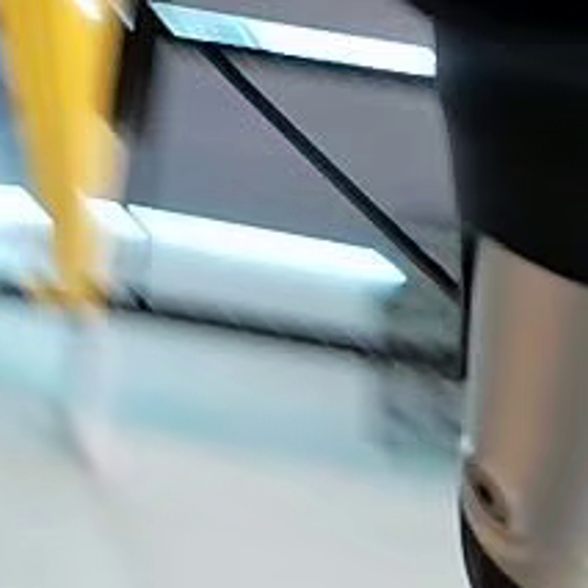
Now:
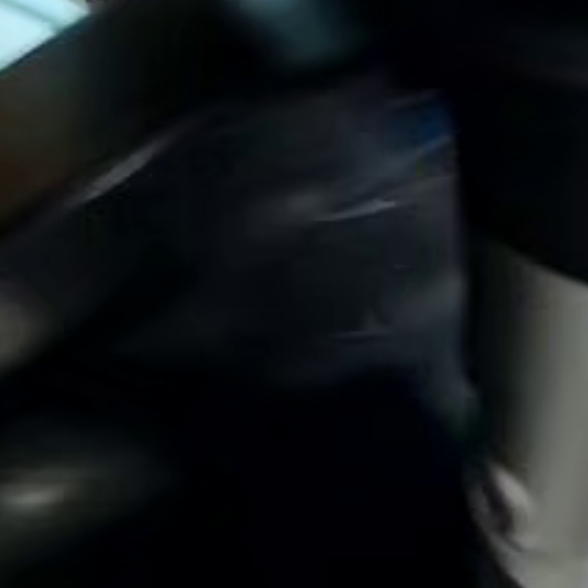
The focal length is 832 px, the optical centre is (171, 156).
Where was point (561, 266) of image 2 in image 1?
on the gripper
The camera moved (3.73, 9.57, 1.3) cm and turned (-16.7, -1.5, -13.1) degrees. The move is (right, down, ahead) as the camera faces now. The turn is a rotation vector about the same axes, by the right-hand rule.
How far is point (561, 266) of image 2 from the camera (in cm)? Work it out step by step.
In image 1: it moves with the camera, so can't triangulate
Depth ≈ 7.2 cm
